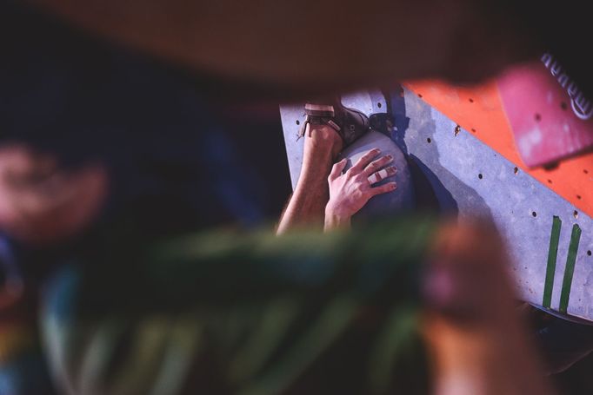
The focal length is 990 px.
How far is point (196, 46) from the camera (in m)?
1.457
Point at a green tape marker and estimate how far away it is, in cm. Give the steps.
Position in the image: (551, 262)
Opposite edges: (546, 306), (556, 216)
Apparent span = √((556 − 546)² + (306 − 216)²) = 91 px
Real span ≈ 25.0 cm
Distance from the camera = focal length × real span ÷ apparent span = 990 × 25.0 ÷ 91 = 272.0 cm
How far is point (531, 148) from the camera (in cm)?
261.5
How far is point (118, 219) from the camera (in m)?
1.416
